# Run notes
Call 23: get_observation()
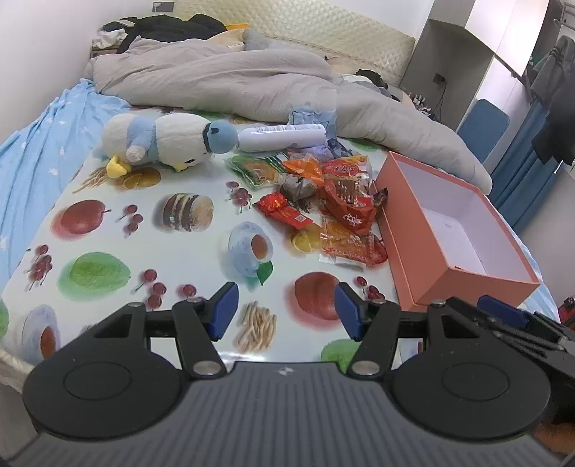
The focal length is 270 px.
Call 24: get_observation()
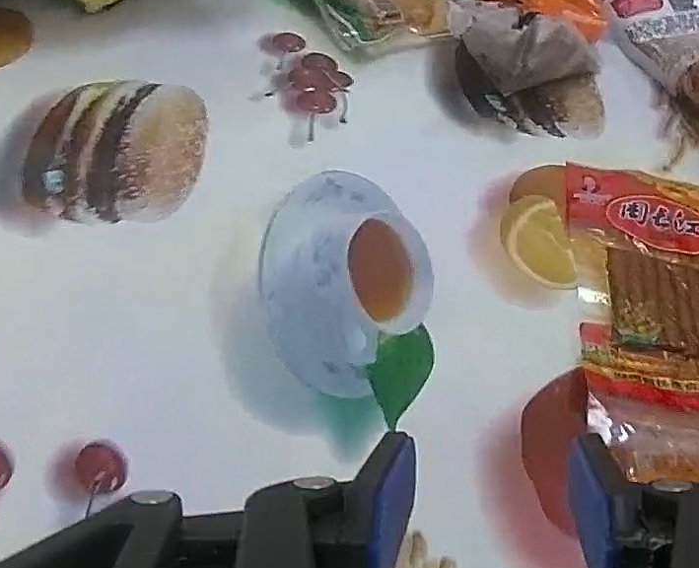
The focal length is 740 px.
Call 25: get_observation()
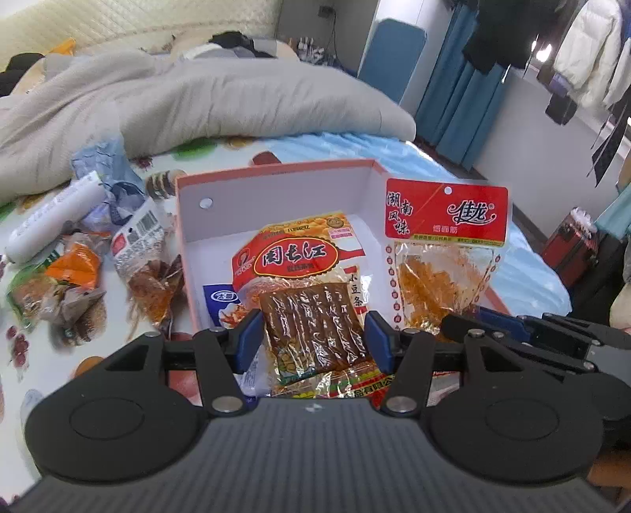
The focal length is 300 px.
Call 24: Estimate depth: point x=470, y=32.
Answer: 0.350 meters
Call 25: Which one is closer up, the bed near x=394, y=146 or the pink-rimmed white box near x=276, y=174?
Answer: the pink-rimmed white box
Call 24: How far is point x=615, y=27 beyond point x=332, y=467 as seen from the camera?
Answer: 0.194 meters
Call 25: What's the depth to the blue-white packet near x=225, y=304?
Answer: 0.322 meters
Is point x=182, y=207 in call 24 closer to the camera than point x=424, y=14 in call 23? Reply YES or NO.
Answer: YES
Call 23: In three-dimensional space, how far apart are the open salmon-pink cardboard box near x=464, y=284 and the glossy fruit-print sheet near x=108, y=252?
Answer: 0.518 meters
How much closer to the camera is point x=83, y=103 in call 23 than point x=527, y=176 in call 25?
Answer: 1.084 meters
